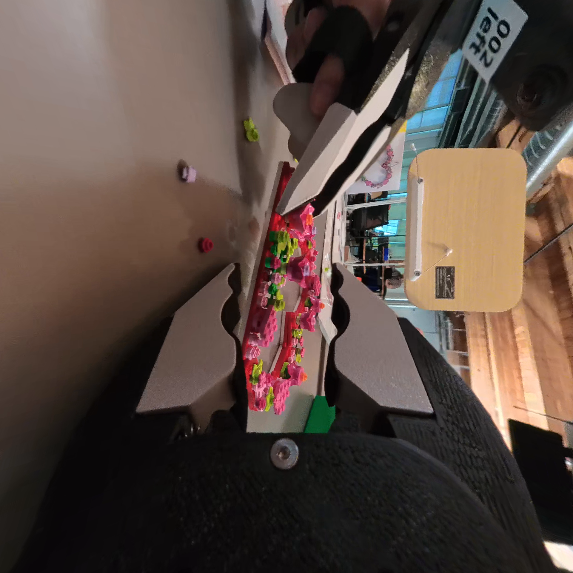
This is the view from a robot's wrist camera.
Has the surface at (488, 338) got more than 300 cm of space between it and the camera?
Yes
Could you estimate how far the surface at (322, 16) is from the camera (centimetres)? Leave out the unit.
13.9
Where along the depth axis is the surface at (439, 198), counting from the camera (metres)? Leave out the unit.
0.508
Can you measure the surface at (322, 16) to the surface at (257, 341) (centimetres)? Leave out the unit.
19.2
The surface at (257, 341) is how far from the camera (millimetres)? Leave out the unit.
143
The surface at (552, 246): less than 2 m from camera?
No
